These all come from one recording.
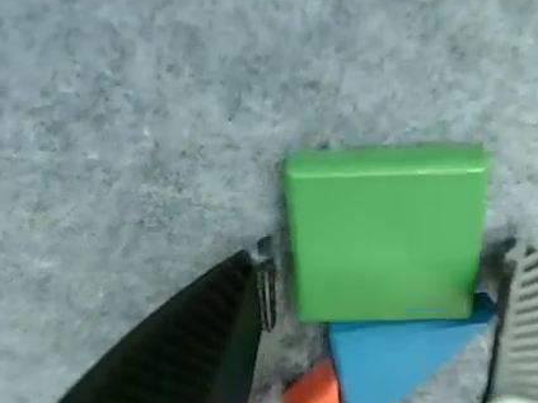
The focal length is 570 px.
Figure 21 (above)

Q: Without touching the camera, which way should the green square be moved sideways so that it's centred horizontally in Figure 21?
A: left
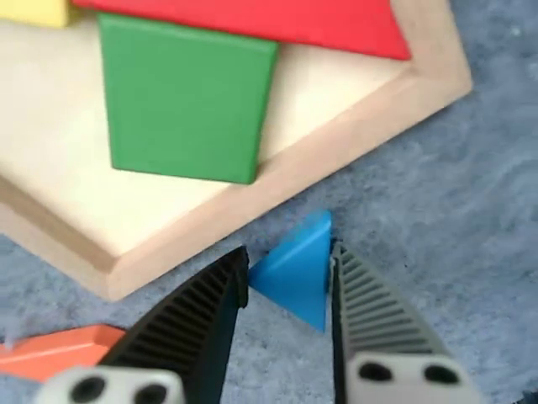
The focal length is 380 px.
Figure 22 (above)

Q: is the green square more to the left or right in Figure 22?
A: left
